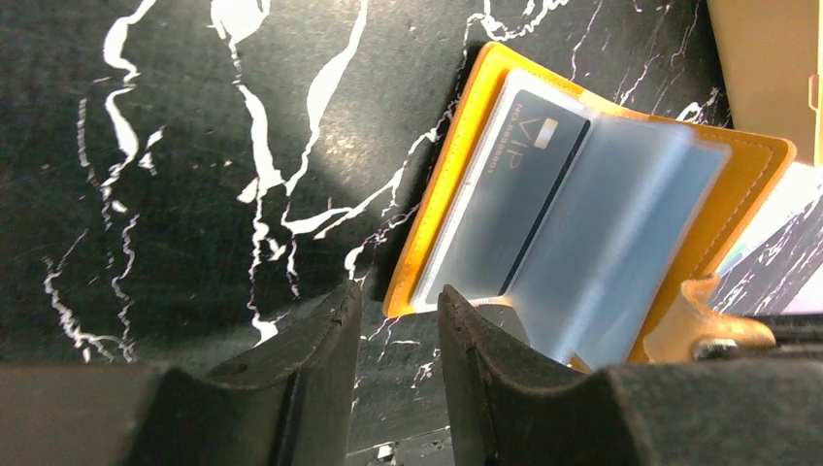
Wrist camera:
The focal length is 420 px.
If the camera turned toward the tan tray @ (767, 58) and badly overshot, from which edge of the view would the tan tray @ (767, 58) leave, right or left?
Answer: Left.
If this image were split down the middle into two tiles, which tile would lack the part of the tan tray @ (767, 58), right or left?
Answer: Left.
